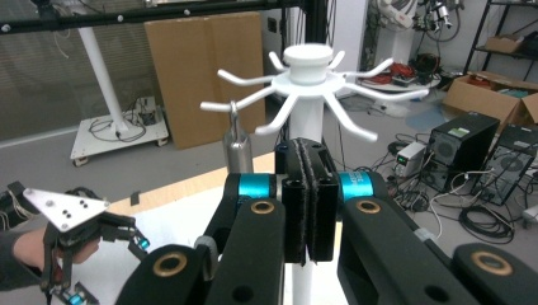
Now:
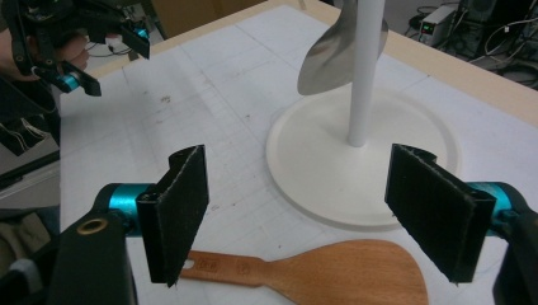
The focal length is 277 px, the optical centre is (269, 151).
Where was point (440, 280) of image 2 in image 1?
out of view
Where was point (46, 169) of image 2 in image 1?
hidden
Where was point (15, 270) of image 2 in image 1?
on the gripper
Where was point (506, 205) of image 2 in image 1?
on the gripper
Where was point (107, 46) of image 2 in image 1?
[114, 132]
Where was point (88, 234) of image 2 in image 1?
on the gripper
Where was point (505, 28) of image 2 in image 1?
[465, 175]
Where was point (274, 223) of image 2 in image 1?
out of view
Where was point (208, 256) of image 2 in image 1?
out of view
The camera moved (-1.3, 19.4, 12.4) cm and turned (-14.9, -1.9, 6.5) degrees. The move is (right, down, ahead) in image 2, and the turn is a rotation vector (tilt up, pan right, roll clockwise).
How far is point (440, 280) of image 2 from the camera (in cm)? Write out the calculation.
Match in image 1: out of view, so can't triangulate
Depth ≈ 21.7 cm
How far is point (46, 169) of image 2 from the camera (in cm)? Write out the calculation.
Match in image 1: hidden, so can't triangulate
Depth ≈ 137.1 cm
